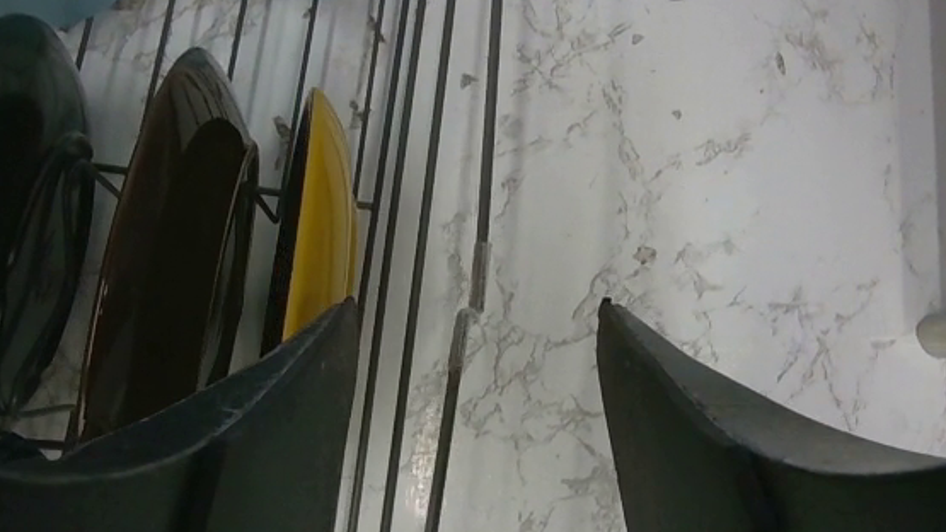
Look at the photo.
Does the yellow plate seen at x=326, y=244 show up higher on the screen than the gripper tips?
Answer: Yes
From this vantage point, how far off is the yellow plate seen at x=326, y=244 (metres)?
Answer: 0.169 meters
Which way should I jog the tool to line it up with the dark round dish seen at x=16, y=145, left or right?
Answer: Left
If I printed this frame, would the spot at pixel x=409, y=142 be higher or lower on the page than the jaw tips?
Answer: Higher
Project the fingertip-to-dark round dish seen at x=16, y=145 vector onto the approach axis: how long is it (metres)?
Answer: 0.051 meters
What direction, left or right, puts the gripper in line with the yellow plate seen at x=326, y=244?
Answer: Left
